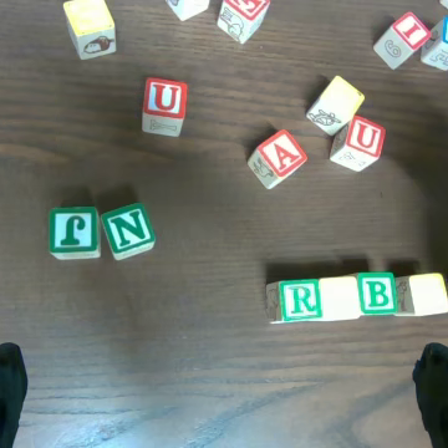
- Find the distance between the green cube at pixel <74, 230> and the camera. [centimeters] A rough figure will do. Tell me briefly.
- Roughly 26 centimetres.
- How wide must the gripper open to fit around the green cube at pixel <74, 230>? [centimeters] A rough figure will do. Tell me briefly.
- 3 centimetres wide.
